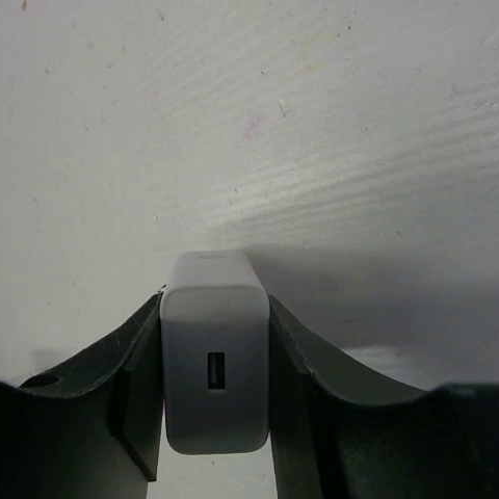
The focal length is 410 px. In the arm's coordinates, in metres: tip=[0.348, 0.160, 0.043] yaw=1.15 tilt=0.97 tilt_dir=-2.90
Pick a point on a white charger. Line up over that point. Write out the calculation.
White charger: at (214, 304)
Where the gripper would land: (266, 288)
Error right in the picture ≈ 0.023 m, ignoring height (the point only appears left of the landing spot because of the viewpoint)
Error up in the picture ≈ 0.010 m, ignoring height (the point only appears below the landing spot because of the viewpoint)
Picture right, in the arm's axes = (cos(yaw), sin(yaw)) = (cos(1.15), sin(1.15)) = (0.408, 0.913)
Picture up, in the arm's axes = (-sin(yaw), cos(yaw)) = (-0.913, 0.408)
Move = error right × picture right + error up × picture up = 0.023 × (0.408, 0.913) + 0.010 × (-0.913, 0.408) = (0.000, 0.025) m
Goal = tip + move = (0.348, 0.160) + (0.000, 0.025) = (0.348, 0.185) m
Distance to move = √(0.000² + 0.025²) = 0.025 m
Lined up to begin with (within 0.02 m)? 0.025 ≥ 0.02, so no
